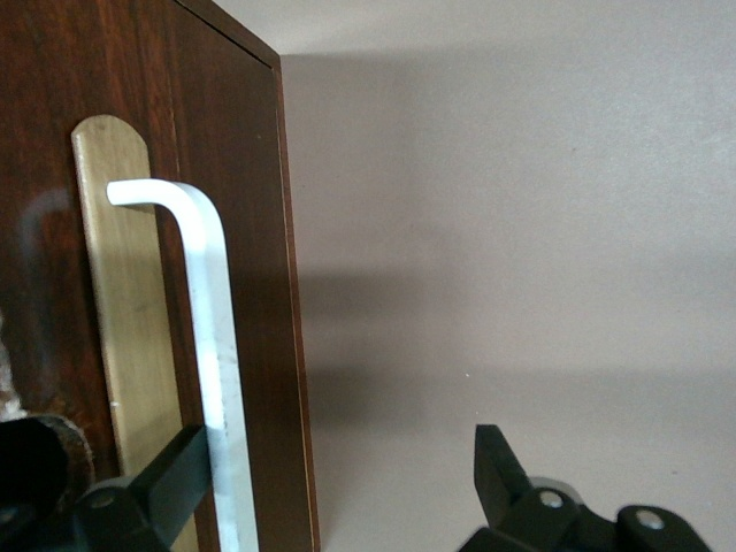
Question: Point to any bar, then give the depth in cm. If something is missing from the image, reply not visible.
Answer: [213, 345], 14 cm

